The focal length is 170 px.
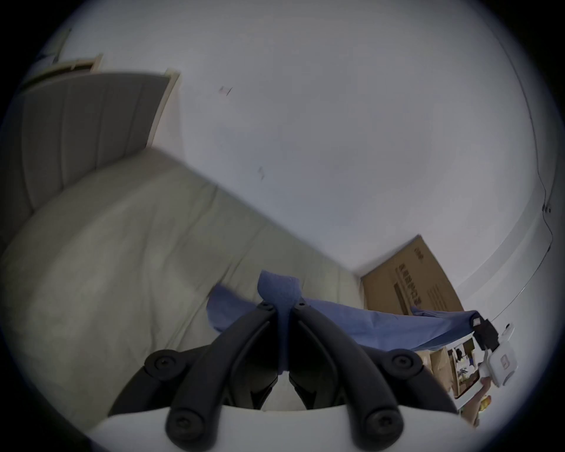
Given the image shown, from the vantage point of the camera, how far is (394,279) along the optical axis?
0.82 metres

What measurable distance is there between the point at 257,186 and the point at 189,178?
0.31 m

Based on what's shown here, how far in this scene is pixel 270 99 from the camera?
526mm

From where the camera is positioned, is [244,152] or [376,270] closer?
[244,152]

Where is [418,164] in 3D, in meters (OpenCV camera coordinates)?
(0.656, -0.301, 0.597)

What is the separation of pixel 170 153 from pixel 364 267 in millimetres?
1324

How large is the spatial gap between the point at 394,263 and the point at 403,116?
82.4 cm

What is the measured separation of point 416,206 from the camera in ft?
2.44

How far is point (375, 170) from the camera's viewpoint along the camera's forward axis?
0.66 m

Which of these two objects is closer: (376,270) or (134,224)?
(134,224)

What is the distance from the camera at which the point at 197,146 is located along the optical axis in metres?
0.65

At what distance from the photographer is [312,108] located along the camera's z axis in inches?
21.07

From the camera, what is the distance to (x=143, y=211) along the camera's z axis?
35.8 centimetres

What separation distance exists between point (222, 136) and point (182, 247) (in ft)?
1.65

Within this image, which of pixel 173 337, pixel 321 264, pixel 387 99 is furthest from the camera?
pixel 321 264

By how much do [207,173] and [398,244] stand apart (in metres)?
1.16

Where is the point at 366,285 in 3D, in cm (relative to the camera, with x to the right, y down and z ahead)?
(55.2, 38.4, 97.4)

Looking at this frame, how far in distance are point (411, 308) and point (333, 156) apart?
2.774 feet

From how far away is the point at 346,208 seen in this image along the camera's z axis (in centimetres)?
80.0

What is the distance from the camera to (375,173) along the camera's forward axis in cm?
66.5

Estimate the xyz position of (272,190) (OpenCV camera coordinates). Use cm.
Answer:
(-5.0, -17.0, 76.8)

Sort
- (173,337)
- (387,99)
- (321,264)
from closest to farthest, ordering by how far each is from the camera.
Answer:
(173,337)
(387,99)
(321,264)

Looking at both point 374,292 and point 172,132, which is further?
point 374,292
